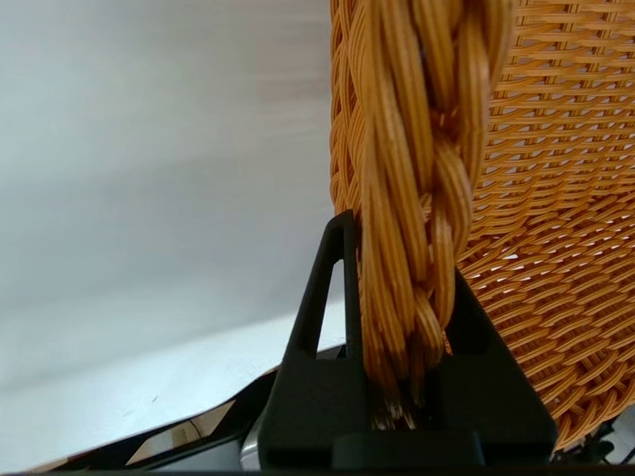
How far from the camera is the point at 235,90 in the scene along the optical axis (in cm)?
16.9

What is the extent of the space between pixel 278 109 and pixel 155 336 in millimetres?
129

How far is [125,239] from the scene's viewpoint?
0.187 metres

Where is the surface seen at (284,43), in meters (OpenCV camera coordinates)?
(-0.012, -0.075, 0.165)

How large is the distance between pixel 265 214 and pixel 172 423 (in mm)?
152

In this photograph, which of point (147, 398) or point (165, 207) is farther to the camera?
point (147, 398)

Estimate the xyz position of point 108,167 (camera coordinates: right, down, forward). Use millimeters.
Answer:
(-79, -27, 169)

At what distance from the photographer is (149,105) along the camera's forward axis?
162mm

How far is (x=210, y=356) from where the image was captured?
0.242m

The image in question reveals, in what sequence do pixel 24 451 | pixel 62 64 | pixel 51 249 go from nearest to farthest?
pixel 62 64 < pixel 51 249 < pixel 24 451

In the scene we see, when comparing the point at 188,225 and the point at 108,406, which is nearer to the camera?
the point at 188,225

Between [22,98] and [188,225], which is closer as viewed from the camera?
[22,98]

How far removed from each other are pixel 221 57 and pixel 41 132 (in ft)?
0.222

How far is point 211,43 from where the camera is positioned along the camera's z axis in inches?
6.19

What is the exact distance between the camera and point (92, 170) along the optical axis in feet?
0.549

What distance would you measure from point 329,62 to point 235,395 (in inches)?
7.94

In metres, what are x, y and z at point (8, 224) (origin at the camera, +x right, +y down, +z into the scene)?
(-0.116, -0.005, 0.168)

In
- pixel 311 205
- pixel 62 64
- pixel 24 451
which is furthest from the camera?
pixel 24 451

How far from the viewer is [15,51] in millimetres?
141

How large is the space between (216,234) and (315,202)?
0.159ft

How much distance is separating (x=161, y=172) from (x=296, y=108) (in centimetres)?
6.1

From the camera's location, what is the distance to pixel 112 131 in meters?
0.162

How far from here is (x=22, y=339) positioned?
197 millimetres
